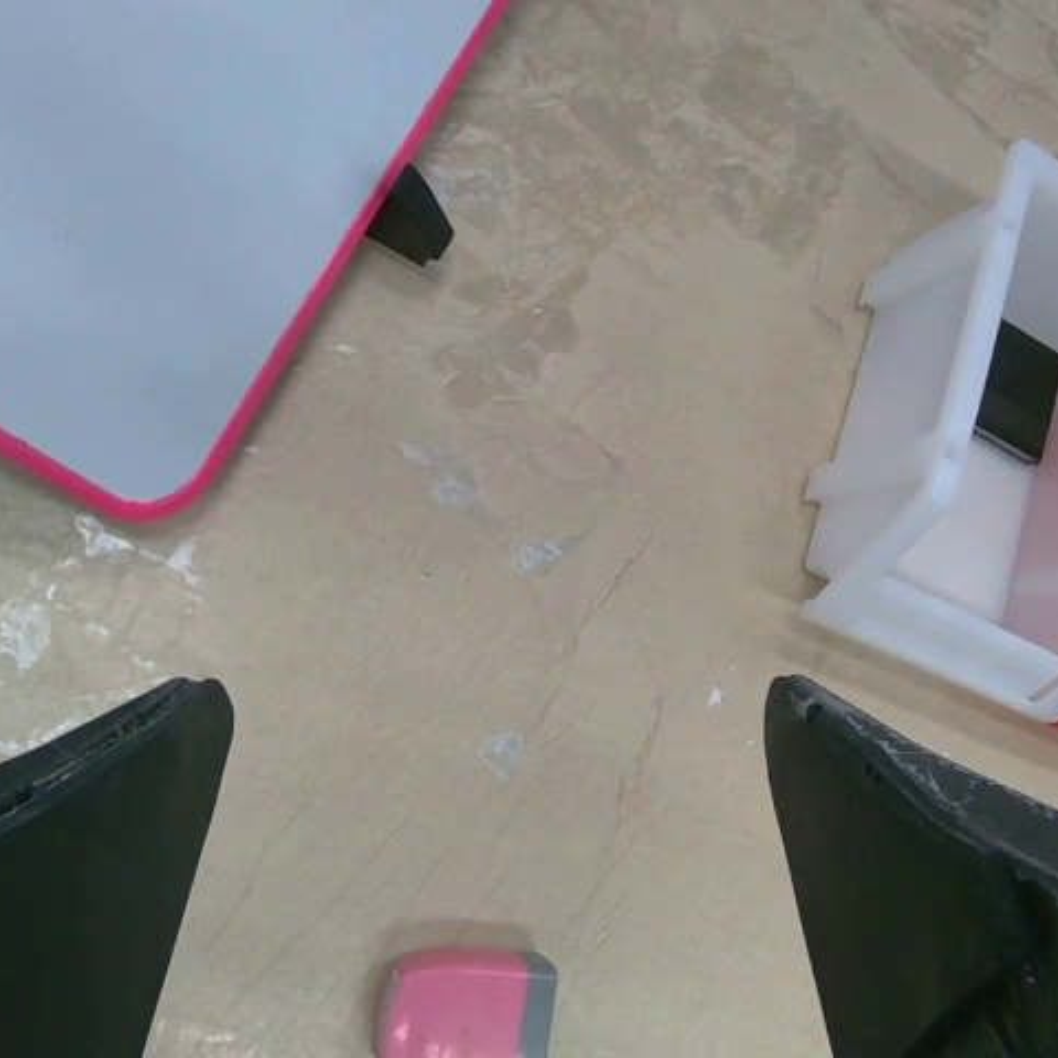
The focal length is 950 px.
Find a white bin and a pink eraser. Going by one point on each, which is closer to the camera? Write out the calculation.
White bin: pixel (1010, 571), depth ≈ 40.9 cm
Pink eraser: pixel (466, 992), depth ≈ 29.1 cm
Depths: 29.1 < 40.9
Closer to the camera: pink eraser
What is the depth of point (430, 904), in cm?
31.1
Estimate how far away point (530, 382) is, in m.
0.344
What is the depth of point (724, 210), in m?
0.381
